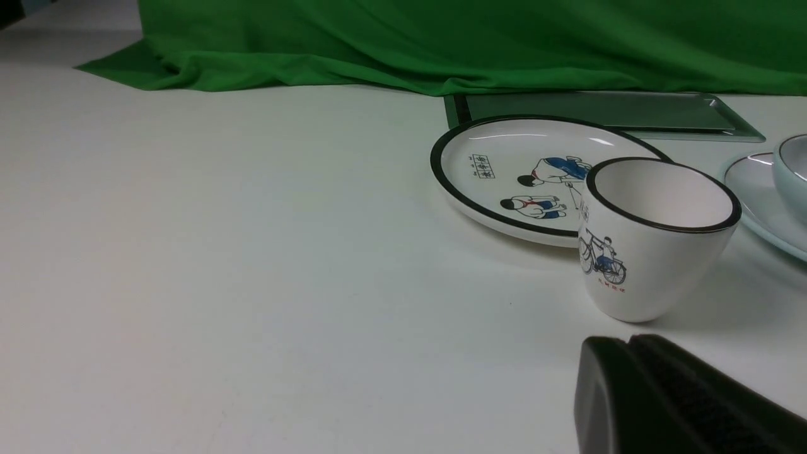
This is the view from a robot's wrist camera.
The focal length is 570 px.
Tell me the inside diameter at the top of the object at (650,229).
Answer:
7.2 cm
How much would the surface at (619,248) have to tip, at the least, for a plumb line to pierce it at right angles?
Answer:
83°
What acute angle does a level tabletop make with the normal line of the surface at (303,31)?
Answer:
0°
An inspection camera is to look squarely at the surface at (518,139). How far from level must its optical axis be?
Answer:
67°
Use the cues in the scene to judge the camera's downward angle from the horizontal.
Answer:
34°
